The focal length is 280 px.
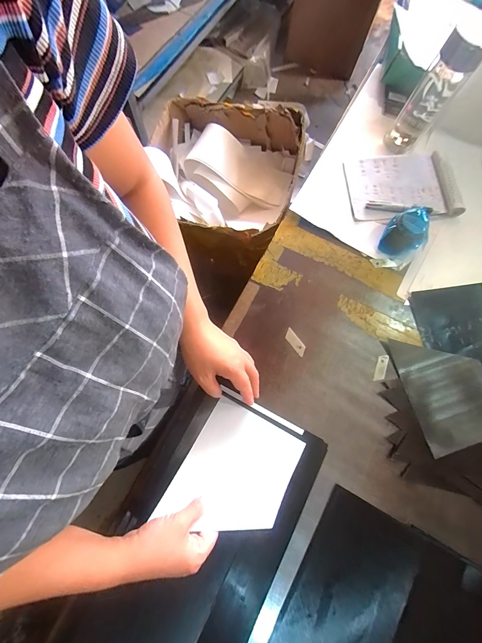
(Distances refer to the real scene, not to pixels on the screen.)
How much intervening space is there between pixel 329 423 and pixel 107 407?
35.0 cm

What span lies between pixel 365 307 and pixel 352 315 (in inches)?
1.16

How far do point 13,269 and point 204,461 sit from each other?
35.8cm

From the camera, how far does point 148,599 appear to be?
819 millimetres

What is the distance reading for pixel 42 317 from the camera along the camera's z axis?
0.486 feet

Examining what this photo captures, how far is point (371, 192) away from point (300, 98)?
6.563 ft

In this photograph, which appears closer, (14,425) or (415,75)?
(14,425)

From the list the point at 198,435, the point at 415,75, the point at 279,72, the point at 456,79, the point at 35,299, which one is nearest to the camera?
the point at 35,299

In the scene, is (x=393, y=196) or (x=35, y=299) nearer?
(x=35, y=299)

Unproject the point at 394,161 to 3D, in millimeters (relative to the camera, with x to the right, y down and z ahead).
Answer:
(317, -331, 579)

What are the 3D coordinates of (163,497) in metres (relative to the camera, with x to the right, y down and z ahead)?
(-0.105, 0.237, 0.378)

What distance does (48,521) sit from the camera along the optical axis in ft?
0.60

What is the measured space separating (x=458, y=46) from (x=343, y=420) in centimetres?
58.9

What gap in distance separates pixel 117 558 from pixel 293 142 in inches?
46.28

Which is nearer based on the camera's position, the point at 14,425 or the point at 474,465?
the point at 14,425

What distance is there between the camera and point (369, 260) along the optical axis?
0.52 m

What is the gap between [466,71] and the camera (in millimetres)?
446

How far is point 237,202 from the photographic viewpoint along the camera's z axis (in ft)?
3.53

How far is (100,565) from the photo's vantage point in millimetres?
283

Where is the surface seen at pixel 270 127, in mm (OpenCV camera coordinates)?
(106, -700, 1012)

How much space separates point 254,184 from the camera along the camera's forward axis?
102.1cm

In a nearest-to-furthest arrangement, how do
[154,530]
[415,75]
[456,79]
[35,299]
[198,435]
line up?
[35,299] < [154,530] < [198,435] < [456,79] < [415,75]

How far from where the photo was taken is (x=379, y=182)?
22.30 inches
